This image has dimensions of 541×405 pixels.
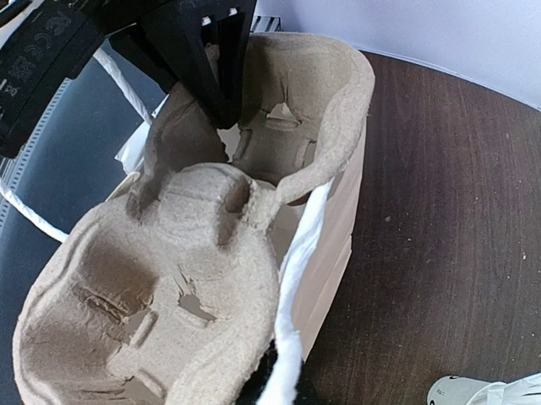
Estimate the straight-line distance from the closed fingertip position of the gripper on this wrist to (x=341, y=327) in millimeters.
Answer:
290

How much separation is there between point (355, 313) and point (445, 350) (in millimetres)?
156

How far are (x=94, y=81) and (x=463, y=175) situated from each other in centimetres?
76.3

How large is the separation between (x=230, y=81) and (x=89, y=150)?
44.9cm

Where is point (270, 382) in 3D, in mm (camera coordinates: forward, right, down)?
(64, -1, 47)

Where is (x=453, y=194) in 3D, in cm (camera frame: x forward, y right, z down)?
(39.8, 28.6, -1.0)

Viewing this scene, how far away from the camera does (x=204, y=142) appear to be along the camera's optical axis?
0.490 feet

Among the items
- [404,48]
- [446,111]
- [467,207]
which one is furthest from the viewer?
[404,48]

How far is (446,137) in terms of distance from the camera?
0.433 metres

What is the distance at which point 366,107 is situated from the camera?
0.104 m

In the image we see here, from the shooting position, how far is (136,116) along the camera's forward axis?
47.1 cm

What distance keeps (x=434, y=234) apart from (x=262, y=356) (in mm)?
389

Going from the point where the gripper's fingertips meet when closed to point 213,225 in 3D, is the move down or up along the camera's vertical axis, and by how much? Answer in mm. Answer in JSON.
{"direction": "up", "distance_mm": 46}

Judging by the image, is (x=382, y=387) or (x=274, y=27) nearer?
(x=382, y=387)

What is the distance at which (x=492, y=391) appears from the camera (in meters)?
0.200

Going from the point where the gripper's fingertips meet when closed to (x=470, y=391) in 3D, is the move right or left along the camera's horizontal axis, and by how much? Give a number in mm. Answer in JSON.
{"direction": "right", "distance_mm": 224}

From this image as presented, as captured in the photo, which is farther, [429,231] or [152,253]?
[429,231]

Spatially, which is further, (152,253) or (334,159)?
(152,253)

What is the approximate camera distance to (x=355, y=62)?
0.116 metres

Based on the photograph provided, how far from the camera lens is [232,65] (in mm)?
140

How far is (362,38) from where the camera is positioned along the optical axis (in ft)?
1.759

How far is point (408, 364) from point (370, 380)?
58 mm

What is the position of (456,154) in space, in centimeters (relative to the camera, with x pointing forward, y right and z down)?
(42.0, 31.1, -7.8)

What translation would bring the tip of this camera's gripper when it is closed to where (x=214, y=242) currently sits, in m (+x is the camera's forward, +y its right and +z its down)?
(0.001, -0.022, -0.041)

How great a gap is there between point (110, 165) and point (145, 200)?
15.86 inches

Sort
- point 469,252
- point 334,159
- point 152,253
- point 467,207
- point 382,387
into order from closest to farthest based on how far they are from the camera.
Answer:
point 334,159, point 152,253, point 382,387, point 469,252, point 467,207

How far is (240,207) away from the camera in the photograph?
10.4 centimetres
